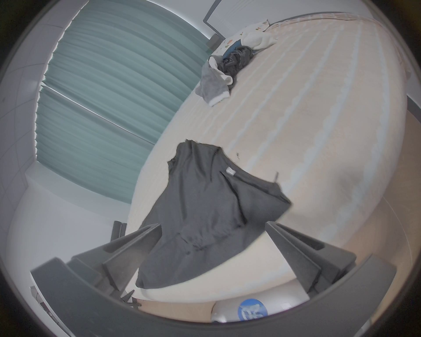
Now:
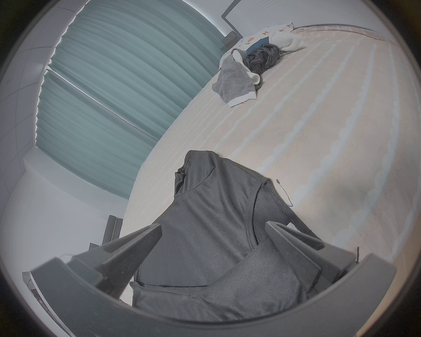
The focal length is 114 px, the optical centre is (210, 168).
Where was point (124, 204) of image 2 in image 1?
[127, 208]
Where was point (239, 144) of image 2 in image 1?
[214, 135]
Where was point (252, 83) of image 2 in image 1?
[225, 84]
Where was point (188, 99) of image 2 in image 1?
[179, 102]
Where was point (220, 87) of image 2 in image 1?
[201, 91]
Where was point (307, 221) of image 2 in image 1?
[257, 178]
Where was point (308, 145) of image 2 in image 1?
[259, 126]
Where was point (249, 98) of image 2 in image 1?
[224, 97]
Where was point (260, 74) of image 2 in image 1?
[235, 75]
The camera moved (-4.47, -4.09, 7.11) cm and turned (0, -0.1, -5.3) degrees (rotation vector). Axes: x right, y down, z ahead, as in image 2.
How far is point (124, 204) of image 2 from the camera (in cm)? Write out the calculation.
Same point in image 1: (127, 208)
Lens distortion: too large to triangulate
Depth ≈ 204.7 cm
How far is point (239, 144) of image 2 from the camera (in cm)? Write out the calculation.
Same point in image 1: (214, 135)
Lens distortion: small
Corrected for the turn = (214, 135) rotated by (0, 0.1, 5.3) degrees = (217, 136)
Disparity in x = 217 - 239 = -22 px
Pixels from centre = 217 - 210 = 7 px
Depth = (focal length * move right - pixels from centre * move ahead) / disparity = (114 * (-4.47) - 7 * 7.11) / (-22) = (-509.58 - 49.77) / (-22) = -559.35 / (-22) = 25.4 cm
